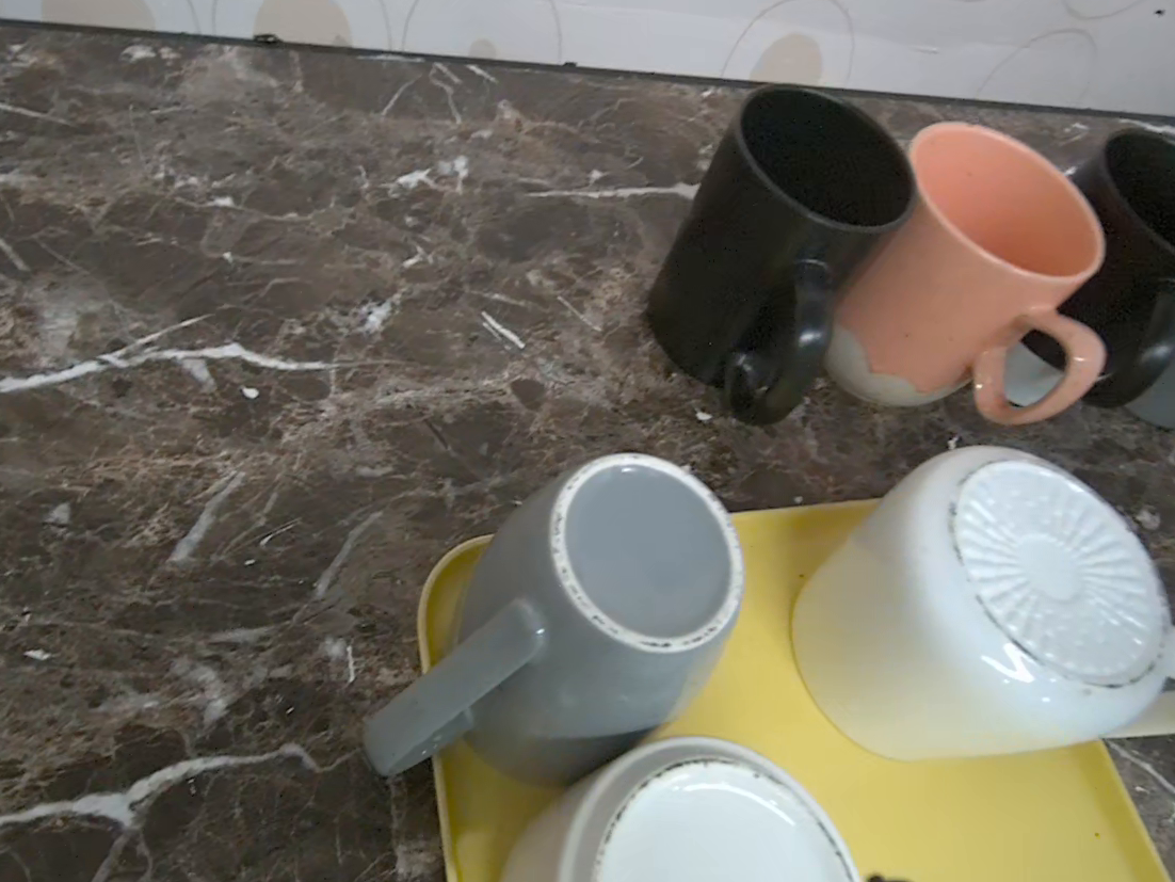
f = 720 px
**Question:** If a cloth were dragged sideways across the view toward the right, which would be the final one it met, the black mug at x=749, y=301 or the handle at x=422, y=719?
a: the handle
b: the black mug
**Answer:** b: the black mug

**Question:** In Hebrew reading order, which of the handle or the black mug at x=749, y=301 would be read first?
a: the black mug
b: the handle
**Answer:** a: the black mug

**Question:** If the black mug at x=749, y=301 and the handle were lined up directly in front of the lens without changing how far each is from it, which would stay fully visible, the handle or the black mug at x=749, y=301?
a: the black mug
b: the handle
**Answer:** b: the handle

